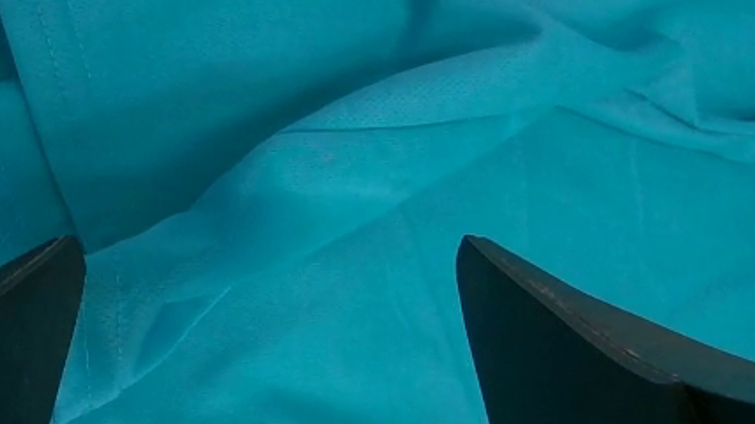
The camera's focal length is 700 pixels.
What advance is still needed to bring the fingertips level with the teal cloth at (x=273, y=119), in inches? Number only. 2.9
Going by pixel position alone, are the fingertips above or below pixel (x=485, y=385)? above
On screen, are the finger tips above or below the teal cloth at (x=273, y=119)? below
